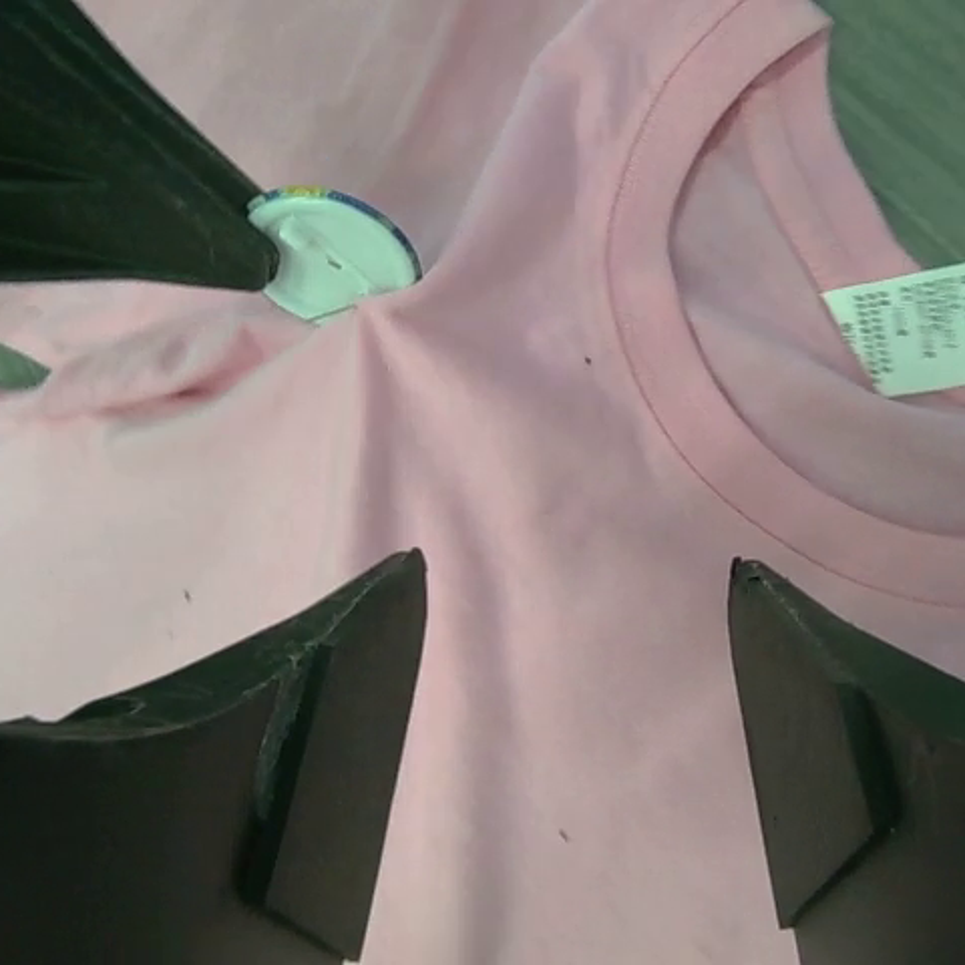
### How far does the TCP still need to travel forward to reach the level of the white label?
About 7.5 cm

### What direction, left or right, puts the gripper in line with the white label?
Right

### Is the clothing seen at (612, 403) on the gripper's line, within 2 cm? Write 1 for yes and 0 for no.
0

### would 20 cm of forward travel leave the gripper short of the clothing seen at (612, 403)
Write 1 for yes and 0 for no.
0

